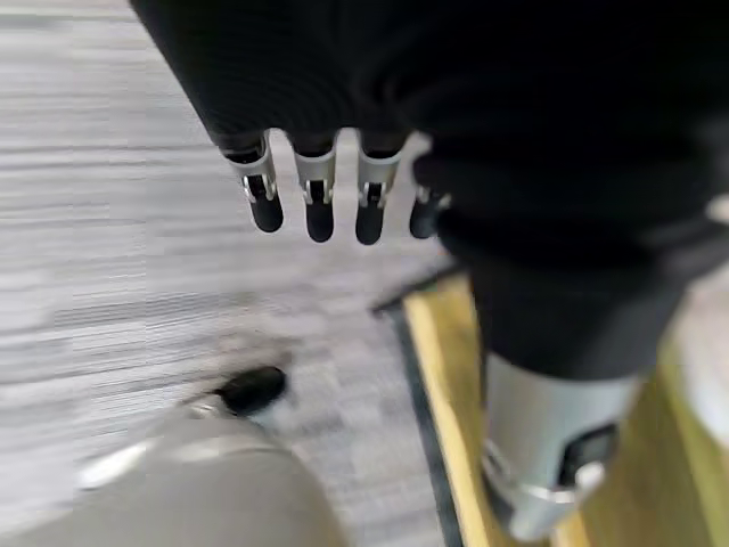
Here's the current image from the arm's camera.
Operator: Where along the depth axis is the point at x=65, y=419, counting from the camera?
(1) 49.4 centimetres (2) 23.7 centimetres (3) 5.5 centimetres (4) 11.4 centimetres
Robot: 1
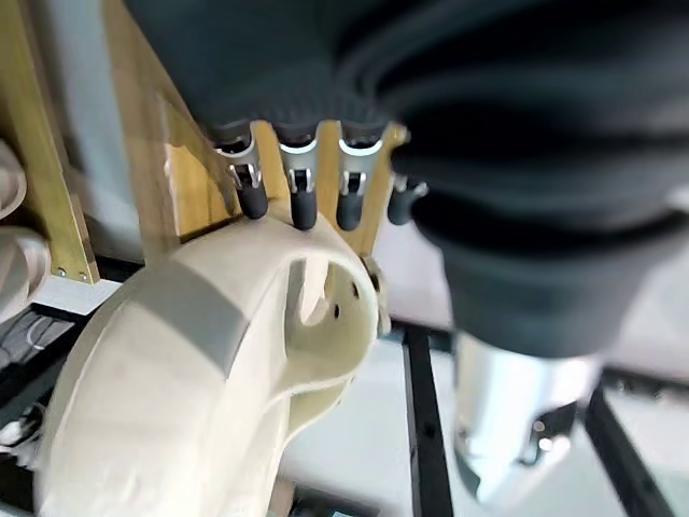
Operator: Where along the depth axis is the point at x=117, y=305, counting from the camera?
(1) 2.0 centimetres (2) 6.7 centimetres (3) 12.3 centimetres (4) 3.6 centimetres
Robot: 3
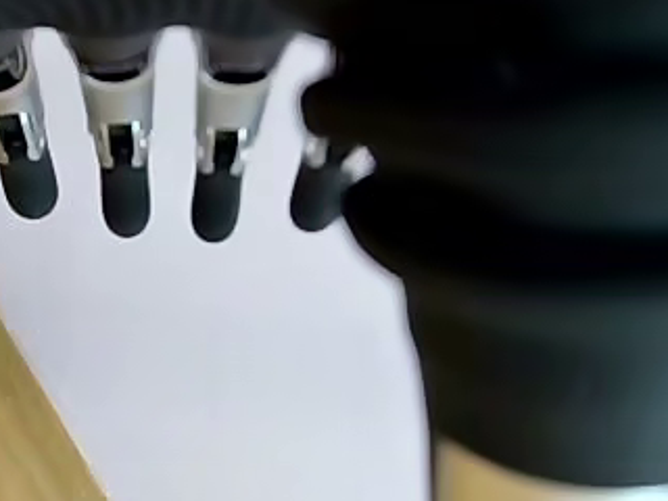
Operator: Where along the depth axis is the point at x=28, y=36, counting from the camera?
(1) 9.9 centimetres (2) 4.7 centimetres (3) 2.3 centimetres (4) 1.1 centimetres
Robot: 1
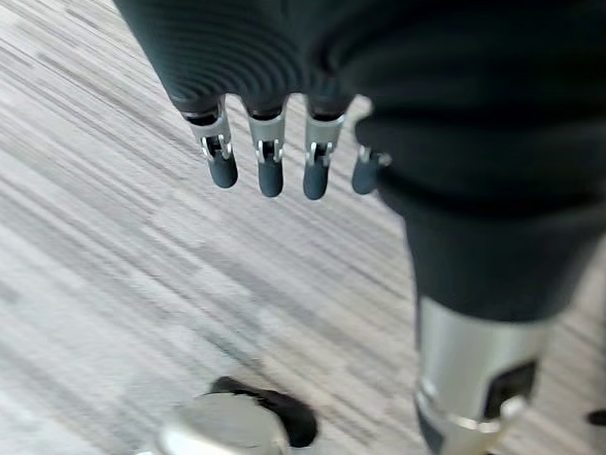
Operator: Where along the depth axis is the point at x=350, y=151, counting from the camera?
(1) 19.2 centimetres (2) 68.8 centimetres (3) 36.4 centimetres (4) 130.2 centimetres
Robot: 2
